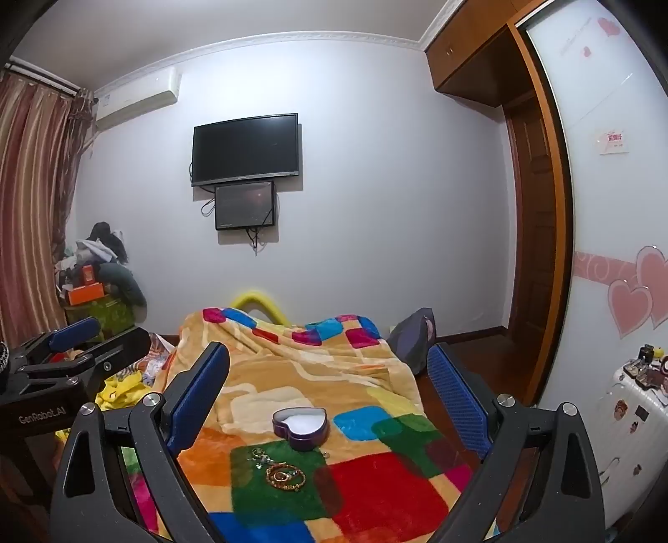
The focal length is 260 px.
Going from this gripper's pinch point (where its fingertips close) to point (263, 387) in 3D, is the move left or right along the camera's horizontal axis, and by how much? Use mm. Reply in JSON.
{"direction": "left", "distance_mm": 143}

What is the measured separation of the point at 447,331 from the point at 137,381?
2.03 m

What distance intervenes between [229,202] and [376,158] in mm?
1014

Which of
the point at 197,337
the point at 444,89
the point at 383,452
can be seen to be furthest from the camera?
the point at 444,89

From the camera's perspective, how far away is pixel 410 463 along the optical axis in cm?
30.5

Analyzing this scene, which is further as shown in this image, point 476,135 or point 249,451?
point 476,135

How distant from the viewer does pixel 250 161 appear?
1.47 m

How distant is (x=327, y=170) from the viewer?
62.62 inches

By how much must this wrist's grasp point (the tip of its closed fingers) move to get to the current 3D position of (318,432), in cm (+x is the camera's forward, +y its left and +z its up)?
(24.1, 1.2, -22.0)

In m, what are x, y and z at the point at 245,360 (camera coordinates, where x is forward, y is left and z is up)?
(0.633, 0.209, -0.221)

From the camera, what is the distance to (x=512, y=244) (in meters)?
1.74

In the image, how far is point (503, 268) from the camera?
1.82 meters

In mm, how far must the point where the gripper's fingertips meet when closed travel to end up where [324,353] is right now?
796

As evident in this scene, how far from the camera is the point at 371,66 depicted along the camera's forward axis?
1.46m

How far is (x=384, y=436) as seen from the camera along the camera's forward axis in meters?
0.38

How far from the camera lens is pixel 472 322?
6.190 feet

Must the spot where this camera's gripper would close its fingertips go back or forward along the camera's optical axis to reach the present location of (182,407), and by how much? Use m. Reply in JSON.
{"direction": "back", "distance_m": 0.059}

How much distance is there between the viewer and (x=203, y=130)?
4.573 ft

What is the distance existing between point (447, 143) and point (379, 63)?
0.83m

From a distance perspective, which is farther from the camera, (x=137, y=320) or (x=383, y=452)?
(x=137, y=320)

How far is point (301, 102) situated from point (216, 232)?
1072 mm

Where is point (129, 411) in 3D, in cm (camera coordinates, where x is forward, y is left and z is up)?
(6.3, 7.0, -4.8)

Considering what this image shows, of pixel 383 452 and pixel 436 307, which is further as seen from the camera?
pixel 436 307

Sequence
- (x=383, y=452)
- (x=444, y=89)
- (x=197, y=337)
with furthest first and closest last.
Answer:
1. (x=444, y=89)
2. (x=197, y=337)
3. (x=383, y=452)

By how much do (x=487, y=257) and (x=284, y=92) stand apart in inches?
78.16

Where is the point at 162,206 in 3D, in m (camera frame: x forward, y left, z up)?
(1.539, 1.171, 0.499)

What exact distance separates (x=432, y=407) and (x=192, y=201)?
78.33 inches
